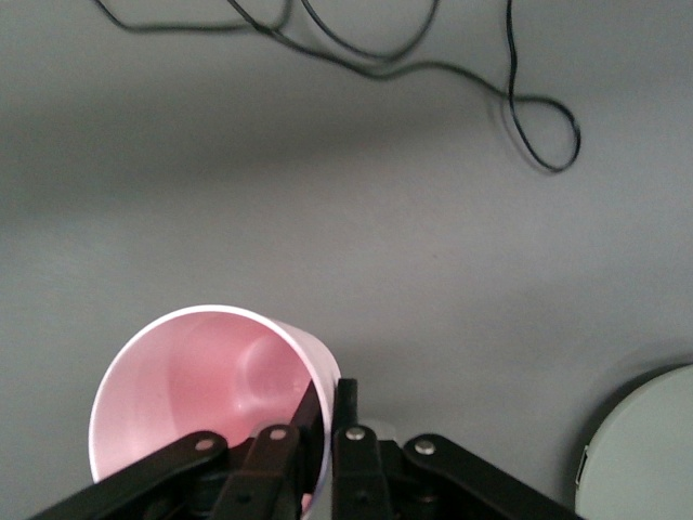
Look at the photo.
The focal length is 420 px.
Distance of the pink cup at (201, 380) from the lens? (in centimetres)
20.5
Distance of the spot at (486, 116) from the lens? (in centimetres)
35.6
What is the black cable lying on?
A grey surface
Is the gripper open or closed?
The gripper is closed on the wall of a cup.
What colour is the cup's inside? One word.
Pink
